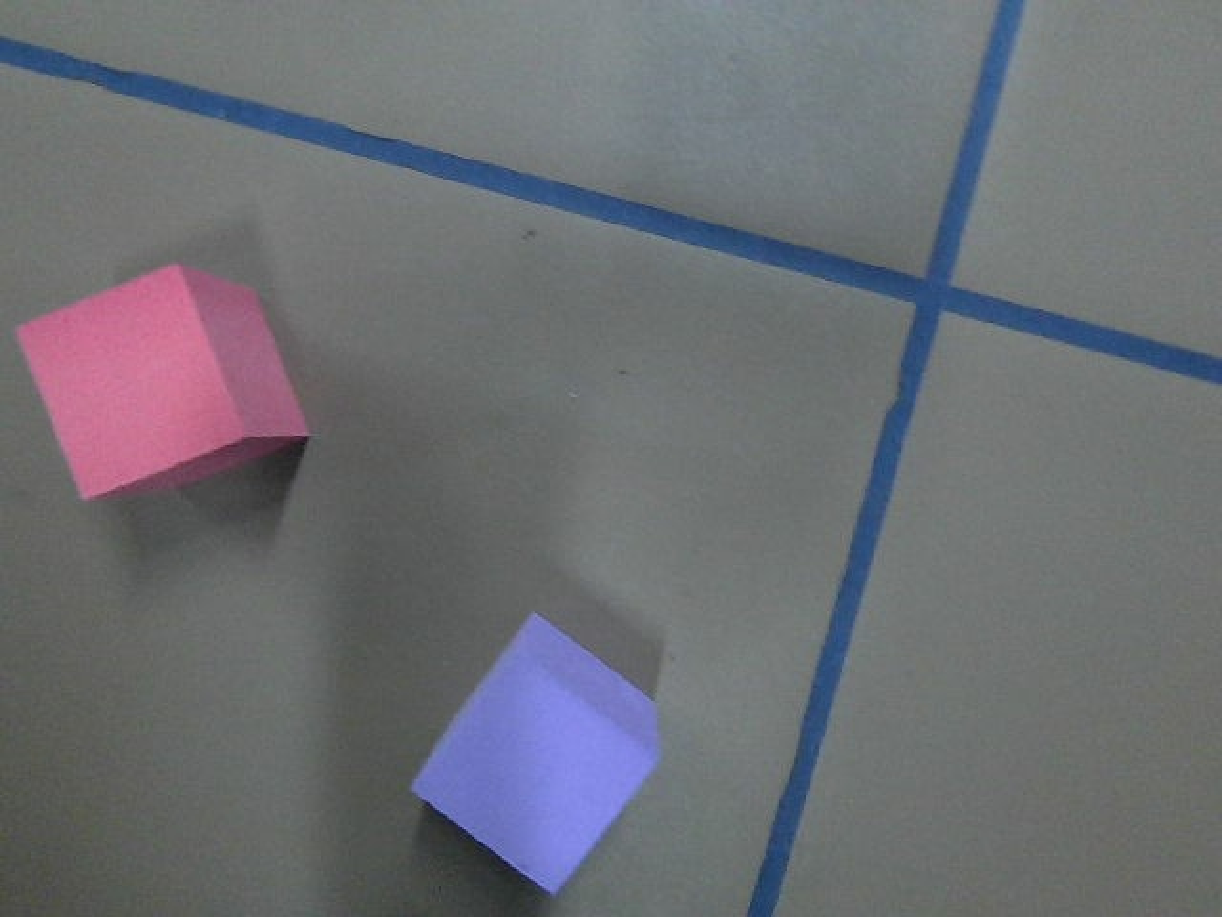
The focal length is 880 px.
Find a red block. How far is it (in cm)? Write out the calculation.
Location: (161, 381)
Edges: (51, 423), (274, 338)
Size in the image = sqrt((274 - 51)^2 + (423 - 338)^2) = 239 px
True size: about 8.3 cm
Distance from the camera = focal length * true size / size in the image = 880 * 8.3 / 239 = 30.6 cm
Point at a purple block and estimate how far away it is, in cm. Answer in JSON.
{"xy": [541, 776], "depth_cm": 28.9}
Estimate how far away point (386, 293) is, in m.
0.351
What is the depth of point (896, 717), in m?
0.353
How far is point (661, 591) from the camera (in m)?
0.353
